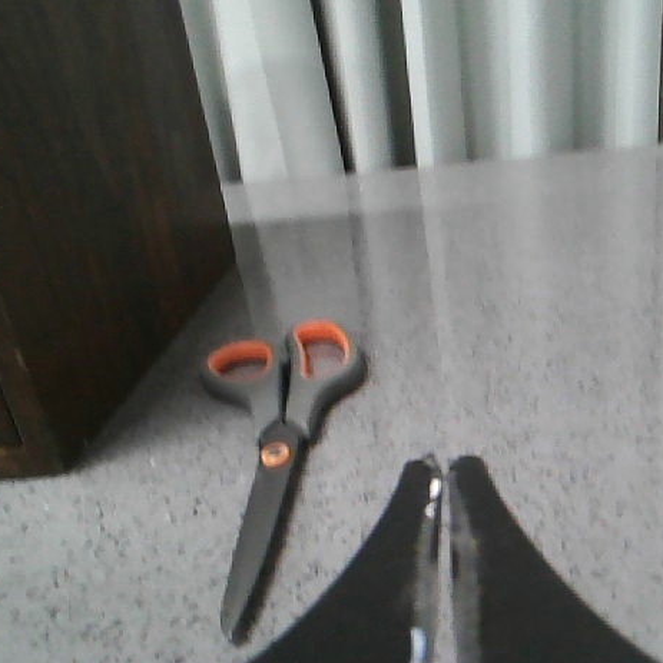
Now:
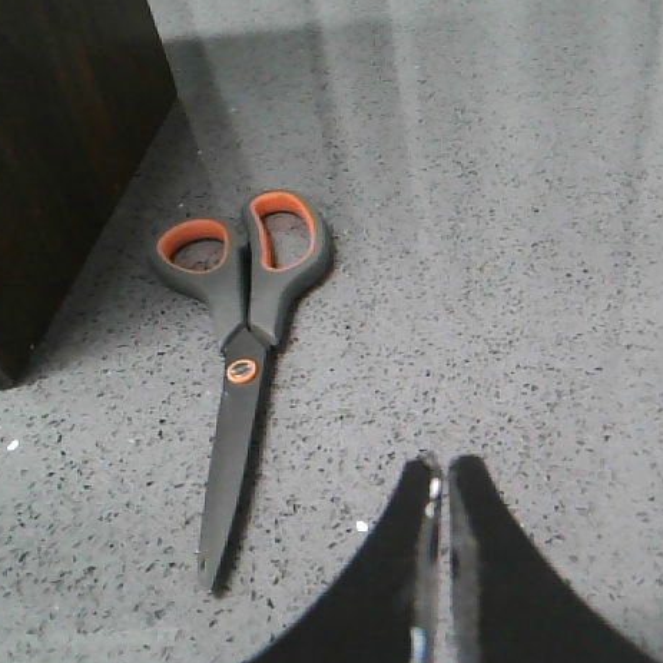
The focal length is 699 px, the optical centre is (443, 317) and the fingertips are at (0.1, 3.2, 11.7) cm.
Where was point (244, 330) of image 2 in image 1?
[280, 424]
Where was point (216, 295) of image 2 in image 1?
[257, 398]
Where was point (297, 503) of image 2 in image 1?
[319, 568]
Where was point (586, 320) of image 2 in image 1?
[598, 418]
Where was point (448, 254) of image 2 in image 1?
[469, 369]
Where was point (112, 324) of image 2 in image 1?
[159, 425]
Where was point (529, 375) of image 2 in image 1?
[544, 462]
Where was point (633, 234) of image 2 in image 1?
[640, 353]
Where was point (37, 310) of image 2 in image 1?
[95, 410]
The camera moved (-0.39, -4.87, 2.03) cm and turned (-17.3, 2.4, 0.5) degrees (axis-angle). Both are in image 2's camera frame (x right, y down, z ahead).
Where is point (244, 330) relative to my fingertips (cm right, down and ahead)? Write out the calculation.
Same point in image 1: (280, 424)
Lens distortion: small
With the camera's turn undone = (280, 424) rotated by (17.3, -2.4, -0.5) degrees = (249, 213)
Shift in y = 213 - 330 = -117 px
Pixels from centre = 213 - 317 = -104 px
Depth = (focal length · move down - pixels from centre · move ahead) / shift = (699 · (-4.87) - (-104) · 2.03) / (-117) = (-3404.13 - (-211.12)) / (-117) = -3193.01 / (-117) = 27.3 cm
Right of the camera = (x - centre x) · depth / focal length = (244 - 443) · 27.3 / 699 = -7.8 cm
Down from the camera = (y - centre y) · depth / focal length = (330 - 317) · 27.3 / 699 = 0.5 cm
Offset = (right, down, depth) - fingertips = (-7.8, 0.5, 27.3) - (0.1, 3.2, 11.7) = (-7.9, -2.7, 15.6) cm
Between the fingers? no
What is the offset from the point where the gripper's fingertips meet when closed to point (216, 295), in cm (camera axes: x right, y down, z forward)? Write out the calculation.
Same point in image 1: (257, 398)
Lens distortion: small
With the camera's turn undone = (257, 398) rotated by (17.3, -2.4, -0.5) degrees = (223, 187)
Shift in y = 187 - 295 = -108 px
Pixels from centre = 187 - 317 = -130 px
Depth = (focal length · move down - pixels from centre · move ahead) / shift = (699 · (-4.87) - (-130) · 2.03) / (-108) = (-3404.13 - (-263.9)) / (-108) = -3140.23 / (-108) = 29.1 cm
Right of the camera = (x - centre x) · depth / focal length = (216 - 443) · 29.1 / 699 = -9.5 cm
Down from the camera = (y - centre y) · depth / focal length = (295 - 317) · 29.1 / 699 = -0.9 cm
Offset = (right, down, depth) - fingertips = (-9.5, -0.9, 29.1) - (0.1, 3.2, 11.7) = (-9.6, -4.1, 17.4) cm
Between the fingers? no
